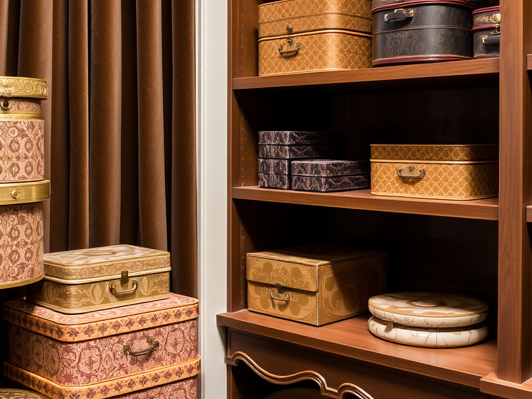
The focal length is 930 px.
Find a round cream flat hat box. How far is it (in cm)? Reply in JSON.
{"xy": [427, 334], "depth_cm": 228.1}
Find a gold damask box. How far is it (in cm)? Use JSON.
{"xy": [102, 279], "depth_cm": 231.0}
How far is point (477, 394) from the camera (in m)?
2.11
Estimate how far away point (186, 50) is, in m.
2.66
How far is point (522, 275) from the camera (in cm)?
203.5
